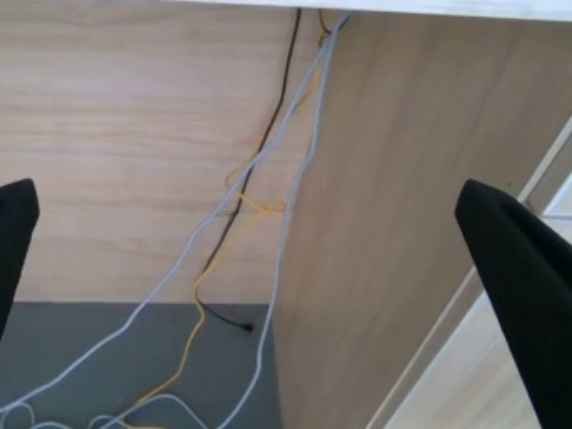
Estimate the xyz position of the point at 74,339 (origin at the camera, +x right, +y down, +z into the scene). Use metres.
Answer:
(-0.435, 0.259, 1.083)

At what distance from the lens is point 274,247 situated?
3.537 feet

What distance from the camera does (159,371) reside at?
42.13 inches

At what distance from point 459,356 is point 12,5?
0.671m

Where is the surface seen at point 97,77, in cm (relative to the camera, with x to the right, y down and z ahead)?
(-27.3, -19.8, 77.3)

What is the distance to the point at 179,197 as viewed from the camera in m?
0.961

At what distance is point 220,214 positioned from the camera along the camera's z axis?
997 millimetres

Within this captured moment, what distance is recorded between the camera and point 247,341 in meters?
1.139

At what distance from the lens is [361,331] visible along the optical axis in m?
0.668

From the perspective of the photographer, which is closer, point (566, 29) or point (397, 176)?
point (566, 29)

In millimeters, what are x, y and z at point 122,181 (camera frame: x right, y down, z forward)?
(-280, -56, 918)

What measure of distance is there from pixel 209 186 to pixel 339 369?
1.260ft

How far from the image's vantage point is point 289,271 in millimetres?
1032

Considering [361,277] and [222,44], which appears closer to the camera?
[361,277]

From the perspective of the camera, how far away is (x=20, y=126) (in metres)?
0.815

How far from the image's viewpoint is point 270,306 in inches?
46.16

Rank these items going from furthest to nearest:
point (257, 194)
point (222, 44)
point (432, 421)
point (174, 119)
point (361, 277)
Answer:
point (257, 194) > point (174, 119) > point (222, 44) > point (361, 277) > point (432, 421)

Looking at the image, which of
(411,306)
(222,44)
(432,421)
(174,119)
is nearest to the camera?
(411,306)

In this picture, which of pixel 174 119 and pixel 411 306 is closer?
pixel 411 306

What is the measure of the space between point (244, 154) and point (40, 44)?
35.2 cm

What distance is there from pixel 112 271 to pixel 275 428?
0.444 m

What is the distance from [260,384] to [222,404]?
0.088 m

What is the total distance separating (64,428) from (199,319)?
337 millimetres
